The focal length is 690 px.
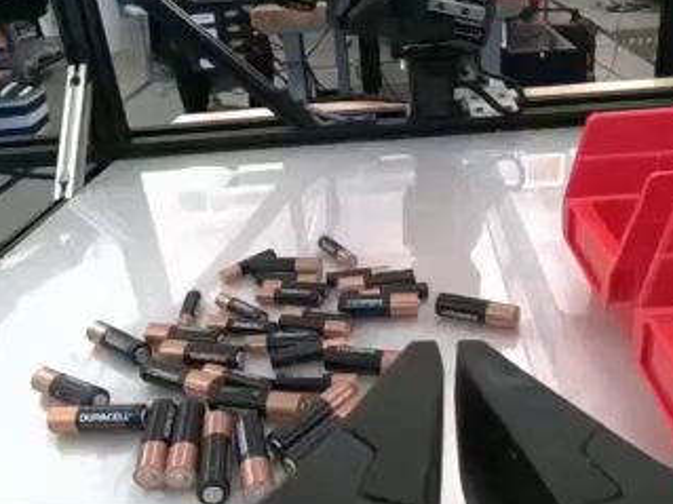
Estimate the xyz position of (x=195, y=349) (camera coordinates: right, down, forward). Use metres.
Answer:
(-0.078, 0.054, 0.385)

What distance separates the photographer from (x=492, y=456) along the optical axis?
0.083 meters

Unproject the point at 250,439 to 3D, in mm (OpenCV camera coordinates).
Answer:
(-38, 85, 310)

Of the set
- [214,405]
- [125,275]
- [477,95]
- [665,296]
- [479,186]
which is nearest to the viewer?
[665,296]

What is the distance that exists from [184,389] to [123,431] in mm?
36

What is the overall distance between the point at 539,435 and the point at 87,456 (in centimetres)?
30.7

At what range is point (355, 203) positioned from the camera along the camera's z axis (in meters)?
0.582

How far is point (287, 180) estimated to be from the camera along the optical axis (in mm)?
656

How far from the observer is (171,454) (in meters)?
0.309

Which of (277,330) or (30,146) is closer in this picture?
(277,330)

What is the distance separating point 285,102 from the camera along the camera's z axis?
2.514 feet

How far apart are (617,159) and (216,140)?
0.488 meters

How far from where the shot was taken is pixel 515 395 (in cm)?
8.2

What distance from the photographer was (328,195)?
0.609 metres

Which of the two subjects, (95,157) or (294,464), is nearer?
(294,464)

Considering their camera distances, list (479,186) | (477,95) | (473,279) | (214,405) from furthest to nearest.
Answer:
(477,95) → (479,186) → (473,279) → (214,405)

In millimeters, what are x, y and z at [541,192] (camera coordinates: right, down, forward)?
(172, -49, 561)

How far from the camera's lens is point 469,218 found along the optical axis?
1.736 ft

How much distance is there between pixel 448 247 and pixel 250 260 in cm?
14.1

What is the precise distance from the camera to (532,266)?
44.8 cm

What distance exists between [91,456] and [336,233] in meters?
0.258

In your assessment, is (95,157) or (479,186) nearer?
(479,186)

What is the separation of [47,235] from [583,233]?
1.447ft
